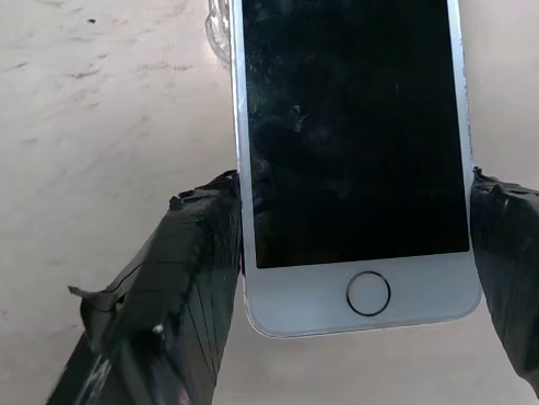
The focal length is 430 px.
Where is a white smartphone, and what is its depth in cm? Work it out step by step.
Location: (354, 153)
Endpoints: (235, 118), (466, 104)
Apparent span = √((466 - 235)² + (118 - 104)²) = 231 px
True span ≈ 5.3 cm
Distance from the camera = focal length × true span / apparent span = 430 × 5.3 / 231 = 9.9 cm
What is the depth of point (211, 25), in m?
0.110
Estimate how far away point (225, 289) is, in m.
0.083
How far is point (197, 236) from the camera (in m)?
0.069
